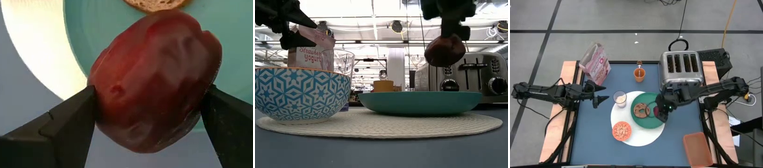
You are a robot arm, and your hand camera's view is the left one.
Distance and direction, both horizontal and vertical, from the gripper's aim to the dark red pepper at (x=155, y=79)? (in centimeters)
right by 0.2 cm and up by 1.5 cm
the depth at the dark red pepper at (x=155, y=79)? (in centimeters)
8.9 cm
